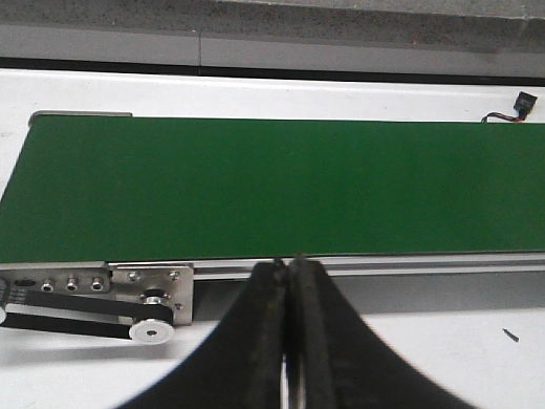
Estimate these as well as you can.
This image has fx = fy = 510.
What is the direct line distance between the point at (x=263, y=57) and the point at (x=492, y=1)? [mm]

281 millimetres

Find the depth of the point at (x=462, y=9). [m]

0.574 metres

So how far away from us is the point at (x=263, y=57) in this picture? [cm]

60.4 centimetres

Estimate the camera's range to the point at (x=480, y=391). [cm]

36.2 centimetres

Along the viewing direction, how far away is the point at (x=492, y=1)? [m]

0.600 metres

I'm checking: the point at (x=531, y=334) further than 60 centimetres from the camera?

no

